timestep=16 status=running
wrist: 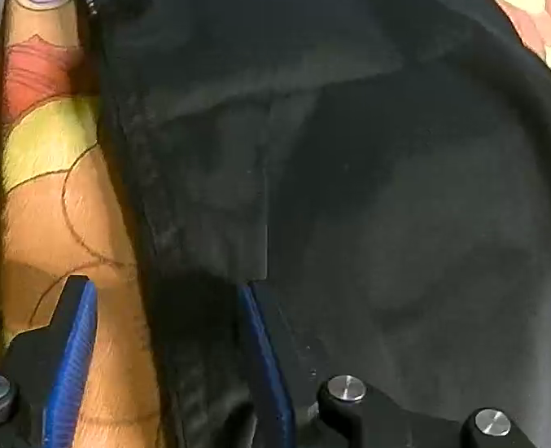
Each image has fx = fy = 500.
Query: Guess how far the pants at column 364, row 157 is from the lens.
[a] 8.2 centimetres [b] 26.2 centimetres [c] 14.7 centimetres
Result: c
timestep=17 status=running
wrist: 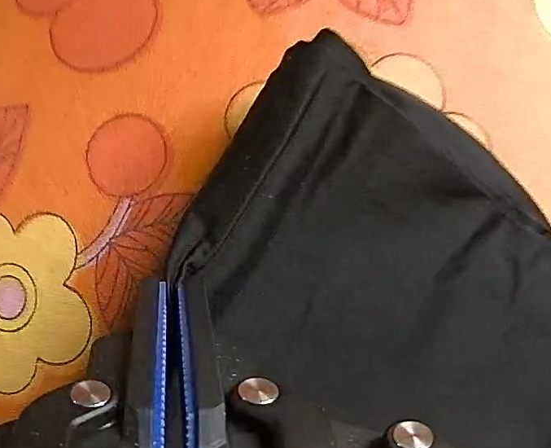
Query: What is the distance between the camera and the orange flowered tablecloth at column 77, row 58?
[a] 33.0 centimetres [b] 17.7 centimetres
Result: b
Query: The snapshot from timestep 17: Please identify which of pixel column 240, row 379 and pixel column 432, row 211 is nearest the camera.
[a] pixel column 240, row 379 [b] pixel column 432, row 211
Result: a
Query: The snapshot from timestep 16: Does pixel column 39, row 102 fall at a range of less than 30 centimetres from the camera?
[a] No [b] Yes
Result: b
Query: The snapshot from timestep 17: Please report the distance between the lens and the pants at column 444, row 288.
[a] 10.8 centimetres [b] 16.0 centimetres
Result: b
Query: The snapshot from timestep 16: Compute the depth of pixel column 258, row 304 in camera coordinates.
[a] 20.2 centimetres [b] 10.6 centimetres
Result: b
